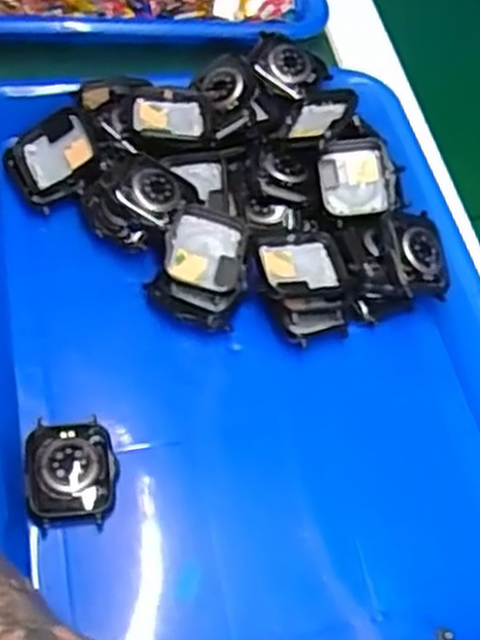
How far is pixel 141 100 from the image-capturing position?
0.426m

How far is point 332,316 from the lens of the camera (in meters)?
0.395

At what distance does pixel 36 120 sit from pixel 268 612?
27.2 cm

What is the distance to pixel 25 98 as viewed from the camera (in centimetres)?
42.9

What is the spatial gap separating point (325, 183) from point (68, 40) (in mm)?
180

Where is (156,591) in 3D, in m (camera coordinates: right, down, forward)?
(-0.034, 0.111, 0.331)

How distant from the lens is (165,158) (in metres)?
0.413

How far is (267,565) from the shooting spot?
0.348 metres

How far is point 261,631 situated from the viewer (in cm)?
32.9

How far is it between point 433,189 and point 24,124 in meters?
0.224

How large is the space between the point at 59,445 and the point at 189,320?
8.7 cm

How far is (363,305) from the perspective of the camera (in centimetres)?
41.0

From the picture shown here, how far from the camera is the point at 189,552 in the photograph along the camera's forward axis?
0.344 metres

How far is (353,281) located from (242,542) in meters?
0.135

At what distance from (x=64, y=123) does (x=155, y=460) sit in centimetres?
18.0

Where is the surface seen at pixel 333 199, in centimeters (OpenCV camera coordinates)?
(4.8, -6.2, 42.4)

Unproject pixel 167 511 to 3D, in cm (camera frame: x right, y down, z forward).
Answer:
(-3.2, 8.3, 35.2)

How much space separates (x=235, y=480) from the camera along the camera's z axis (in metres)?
0.371
